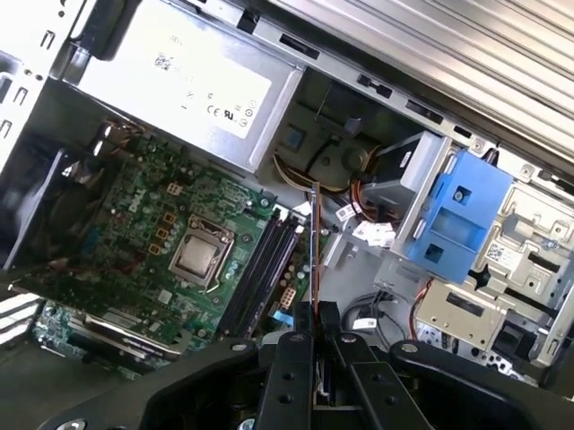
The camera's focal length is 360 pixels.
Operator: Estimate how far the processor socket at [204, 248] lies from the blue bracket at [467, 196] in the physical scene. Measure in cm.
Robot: Just about 25.6 cm.
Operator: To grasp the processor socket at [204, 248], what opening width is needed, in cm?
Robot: About 4.9 cm, judging by the image.
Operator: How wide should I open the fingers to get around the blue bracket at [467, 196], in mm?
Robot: 44 mm or so.
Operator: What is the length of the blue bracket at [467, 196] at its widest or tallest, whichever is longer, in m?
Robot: 0.081 m, roughly.
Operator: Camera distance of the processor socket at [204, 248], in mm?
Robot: 376 mm from the camera.
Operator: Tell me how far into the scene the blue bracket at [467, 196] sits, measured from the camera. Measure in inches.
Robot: 9.4 in, roughly.
